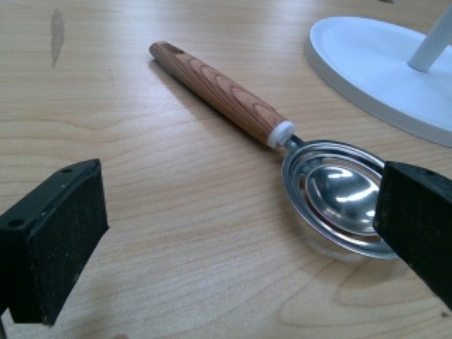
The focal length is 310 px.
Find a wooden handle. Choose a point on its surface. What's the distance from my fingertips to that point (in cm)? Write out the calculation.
Where the fingertips would meet: at (236, 174), depth ≈ 11.2 cm
Wooden handle: at (228, 96), depth ≈ 18.3 cm
Forward = object depth − fingertip depth = 18.3 − 11.2 = 7.1 cm
Right of the fingertips ≈ 0.1 cm
Down from the fingertips ≈ -4.5 cm
Distance = √(forward² + right² + down²) = √(7.1² + 0.1² + (-4.5)²) = 8.4 cm
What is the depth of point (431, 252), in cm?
7.7
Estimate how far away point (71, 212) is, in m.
0.073
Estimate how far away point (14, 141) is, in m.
0.150
